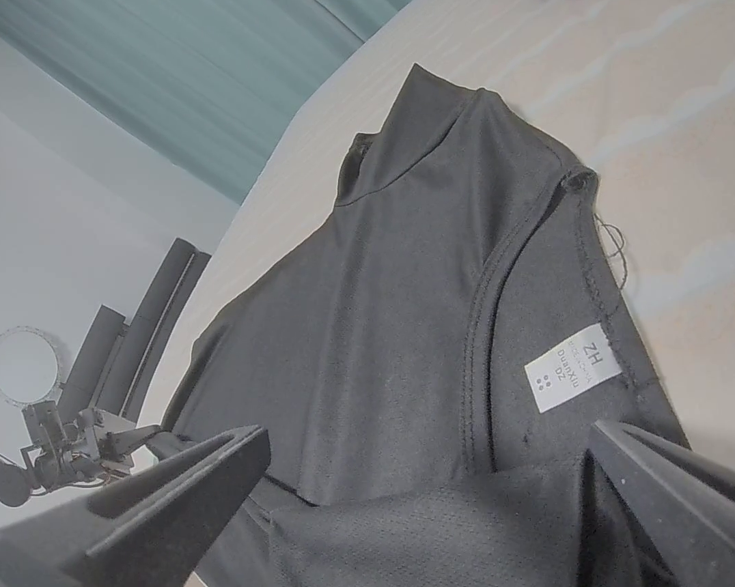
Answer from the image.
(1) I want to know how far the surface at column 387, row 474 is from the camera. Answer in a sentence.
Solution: In camera coordinates, the surface at column 387, row 474 has a depth of 15.4 cm.
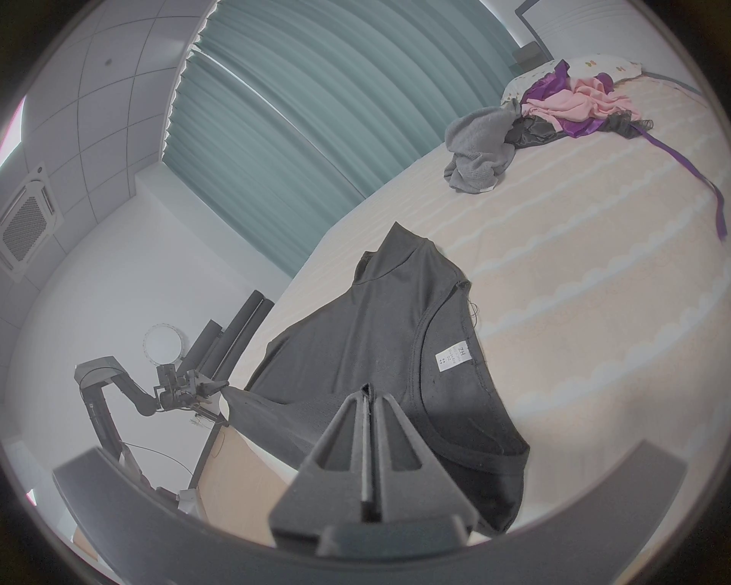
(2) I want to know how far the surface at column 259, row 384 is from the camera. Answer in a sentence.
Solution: In camera coordinates, the surface at column 259, row 384 has a depth of 45.0 cm.
